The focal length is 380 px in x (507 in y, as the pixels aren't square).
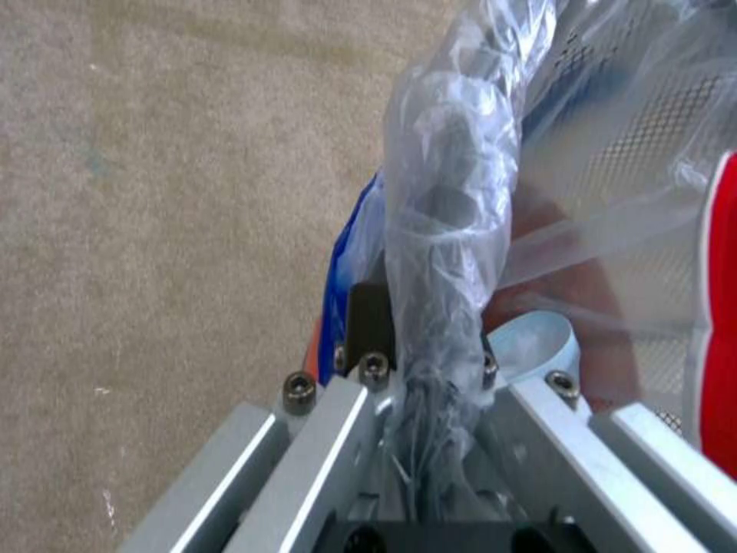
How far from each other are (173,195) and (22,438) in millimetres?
243

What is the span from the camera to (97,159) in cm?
45.9

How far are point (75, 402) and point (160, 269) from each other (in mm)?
130

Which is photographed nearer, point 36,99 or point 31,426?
point 31,426

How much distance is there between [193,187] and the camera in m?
0.49

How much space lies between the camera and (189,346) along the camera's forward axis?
423mm

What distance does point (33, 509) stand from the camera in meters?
0.33

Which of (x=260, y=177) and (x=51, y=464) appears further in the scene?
(x=260, y=177)

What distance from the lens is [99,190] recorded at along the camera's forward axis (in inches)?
17.59

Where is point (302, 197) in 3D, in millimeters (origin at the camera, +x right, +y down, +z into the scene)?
(-97, -86, 554)

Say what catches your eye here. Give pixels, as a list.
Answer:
- crinkled liner (449, 231)

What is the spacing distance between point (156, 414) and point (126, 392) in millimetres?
35

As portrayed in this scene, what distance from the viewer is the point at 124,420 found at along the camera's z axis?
376mm

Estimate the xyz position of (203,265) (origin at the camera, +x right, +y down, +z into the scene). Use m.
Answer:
(-0.204, -0.009, 0.462)

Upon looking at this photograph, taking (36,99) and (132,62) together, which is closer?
(36,99)

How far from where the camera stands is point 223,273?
468 millimetres

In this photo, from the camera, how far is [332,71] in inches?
26.89

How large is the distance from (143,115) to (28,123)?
121 mm
